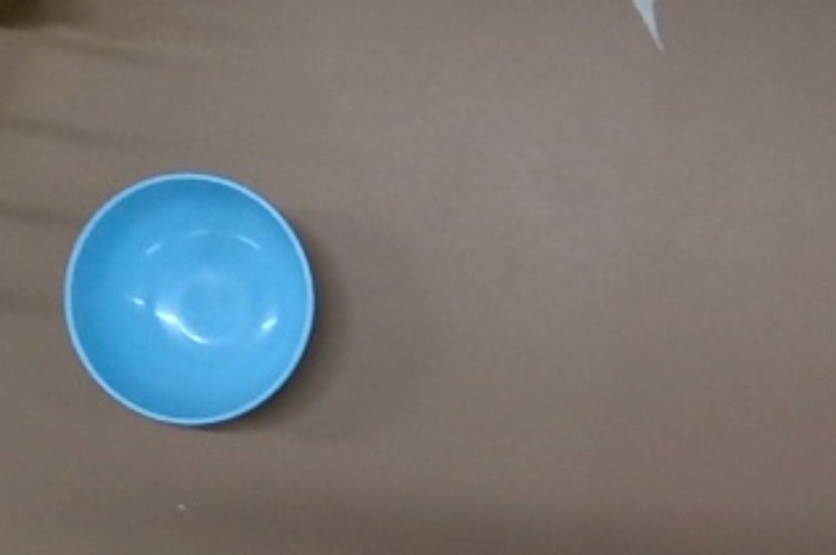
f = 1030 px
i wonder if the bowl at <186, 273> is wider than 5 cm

Yes.

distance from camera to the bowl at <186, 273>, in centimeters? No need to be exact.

Approximately 58 cm.

